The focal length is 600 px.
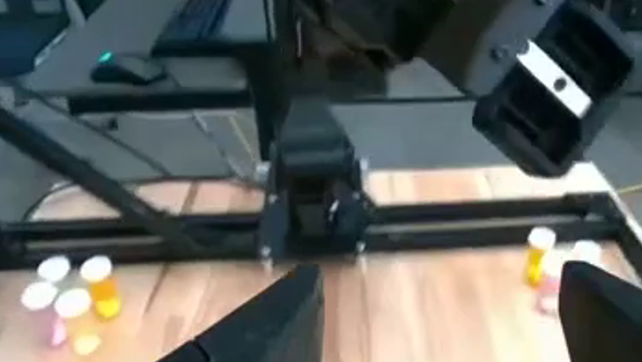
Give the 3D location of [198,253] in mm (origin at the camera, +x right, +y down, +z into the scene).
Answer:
(-136, 83, 701)

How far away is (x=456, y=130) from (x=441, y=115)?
0.170 meters

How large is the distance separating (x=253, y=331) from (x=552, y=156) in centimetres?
15.4

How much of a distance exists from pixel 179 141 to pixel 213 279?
36.4 centimetres

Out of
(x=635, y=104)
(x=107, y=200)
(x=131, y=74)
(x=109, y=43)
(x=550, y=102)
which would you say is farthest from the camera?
(x=635, y=104)

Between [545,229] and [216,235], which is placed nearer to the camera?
[545,229]

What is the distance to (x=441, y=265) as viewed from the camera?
672 millimetres

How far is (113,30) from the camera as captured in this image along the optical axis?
1196 millimetres

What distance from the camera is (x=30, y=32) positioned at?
2.513 meters

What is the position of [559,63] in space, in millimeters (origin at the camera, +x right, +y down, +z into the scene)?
(85, -42, 205)

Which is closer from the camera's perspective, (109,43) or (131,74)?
(131,74)

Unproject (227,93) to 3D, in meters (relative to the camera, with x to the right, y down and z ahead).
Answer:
(-0.147, -0.143, 0.998)

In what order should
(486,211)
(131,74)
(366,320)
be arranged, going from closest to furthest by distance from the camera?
(366,320)
(486,211)
(131,74)

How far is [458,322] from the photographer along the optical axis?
595mm

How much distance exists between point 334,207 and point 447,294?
0.164m

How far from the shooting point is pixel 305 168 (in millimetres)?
638

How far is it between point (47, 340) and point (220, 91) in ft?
1.625

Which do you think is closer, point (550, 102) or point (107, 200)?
point (550, 102)

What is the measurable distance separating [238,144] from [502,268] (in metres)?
0.484

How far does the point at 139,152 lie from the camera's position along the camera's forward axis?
0.930 metres

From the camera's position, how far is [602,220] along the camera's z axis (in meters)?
0.700

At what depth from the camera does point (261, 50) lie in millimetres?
979

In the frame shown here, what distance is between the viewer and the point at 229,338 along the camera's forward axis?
2.94 inches
